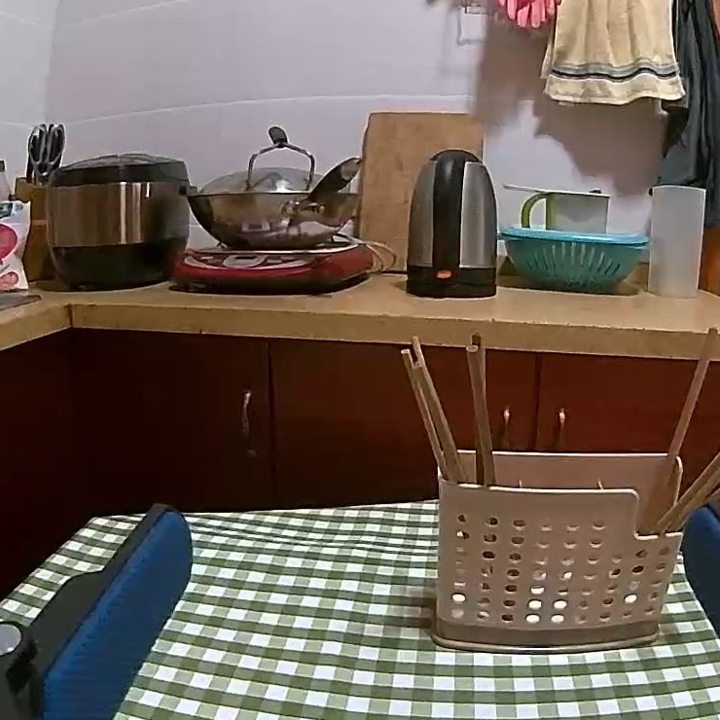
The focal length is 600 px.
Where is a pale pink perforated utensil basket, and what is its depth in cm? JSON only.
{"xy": [545, 560], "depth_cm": 39.9}
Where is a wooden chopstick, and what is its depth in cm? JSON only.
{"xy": [426, 415], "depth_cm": 36.9}
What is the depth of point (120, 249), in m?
0.927
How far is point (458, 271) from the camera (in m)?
0.914
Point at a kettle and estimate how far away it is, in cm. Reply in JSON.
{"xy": [452, 218], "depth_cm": 89.4}
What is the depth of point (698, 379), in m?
0.437
